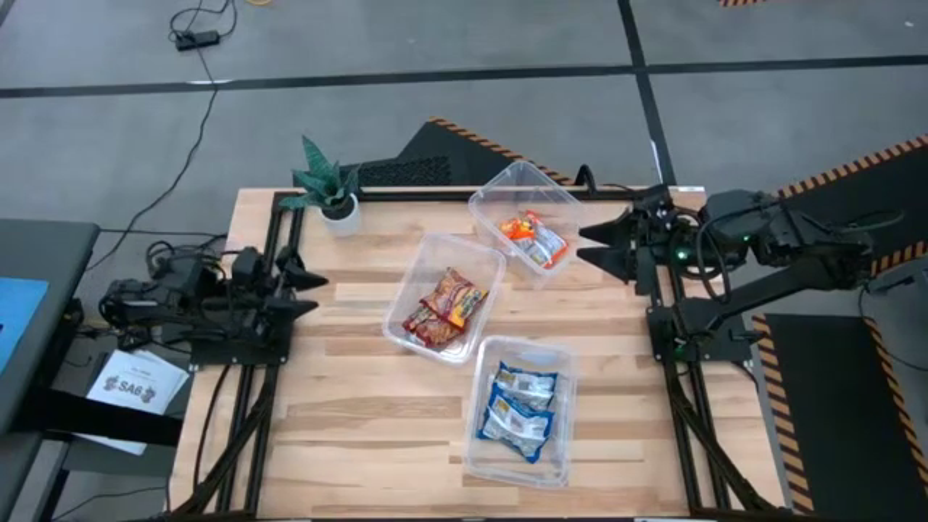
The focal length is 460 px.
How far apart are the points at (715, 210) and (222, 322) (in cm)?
87.5
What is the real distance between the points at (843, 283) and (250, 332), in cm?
91.0
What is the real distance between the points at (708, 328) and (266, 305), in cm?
79.6
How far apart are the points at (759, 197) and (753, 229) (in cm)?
4.4
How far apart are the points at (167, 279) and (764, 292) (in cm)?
98.8
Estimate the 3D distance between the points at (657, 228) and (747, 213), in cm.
10.6
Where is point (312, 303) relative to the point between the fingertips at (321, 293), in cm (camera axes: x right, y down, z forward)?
-0.7, 1.4, -2.3
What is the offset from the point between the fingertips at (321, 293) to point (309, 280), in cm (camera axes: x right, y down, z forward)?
-2.6, -2.0, 2.0
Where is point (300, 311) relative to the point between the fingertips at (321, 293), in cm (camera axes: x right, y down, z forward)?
-2.7, 2.6, -1.8
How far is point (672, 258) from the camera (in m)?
0.611
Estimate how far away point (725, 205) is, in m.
0.532
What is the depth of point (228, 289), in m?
0.756
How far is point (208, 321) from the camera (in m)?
0.915
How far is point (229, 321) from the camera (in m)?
0.901
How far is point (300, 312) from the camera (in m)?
0.738
